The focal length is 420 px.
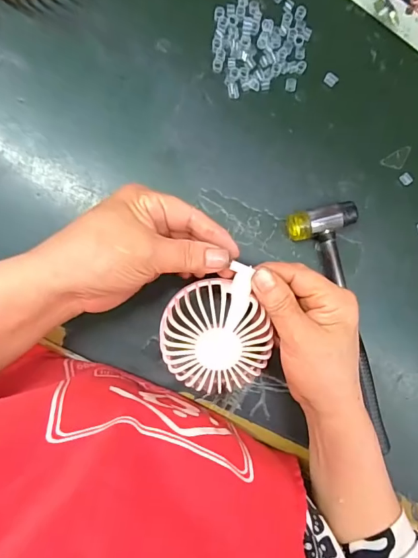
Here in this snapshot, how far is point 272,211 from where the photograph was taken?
383 mm

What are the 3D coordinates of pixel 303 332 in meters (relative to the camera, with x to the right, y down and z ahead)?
(0.067, 0.038, 0.285)

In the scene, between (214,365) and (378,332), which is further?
(378,332)

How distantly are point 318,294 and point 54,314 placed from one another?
0.600 feet

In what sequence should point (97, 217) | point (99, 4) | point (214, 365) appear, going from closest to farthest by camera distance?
point (97, 217)
point (214, 365)
point (99, 4)

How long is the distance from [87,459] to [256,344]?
0.14m

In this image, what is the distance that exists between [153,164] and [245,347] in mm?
182

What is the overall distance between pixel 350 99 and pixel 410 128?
65mm

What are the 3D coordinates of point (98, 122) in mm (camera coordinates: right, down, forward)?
(-91, -131, 378)

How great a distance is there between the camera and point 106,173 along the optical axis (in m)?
0.38

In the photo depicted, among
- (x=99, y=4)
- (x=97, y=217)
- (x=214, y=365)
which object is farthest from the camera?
(x=99, y=4)

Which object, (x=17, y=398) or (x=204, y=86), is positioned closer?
(x=17, y=398)

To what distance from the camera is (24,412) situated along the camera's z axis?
0.27 metres

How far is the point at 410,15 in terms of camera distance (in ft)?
1.29

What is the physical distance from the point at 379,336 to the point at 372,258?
0.250 ft

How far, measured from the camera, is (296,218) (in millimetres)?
364

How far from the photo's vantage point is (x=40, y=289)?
275 mm

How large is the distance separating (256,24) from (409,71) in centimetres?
14.7

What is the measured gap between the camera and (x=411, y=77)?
0.39m

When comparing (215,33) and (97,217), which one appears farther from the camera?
(215,33)

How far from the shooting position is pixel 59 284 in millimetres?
273

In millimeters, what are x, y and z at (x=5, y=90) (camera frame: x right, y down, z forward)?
(-164, -152, 379)

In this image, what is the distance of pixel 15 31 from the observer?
0.38 meters
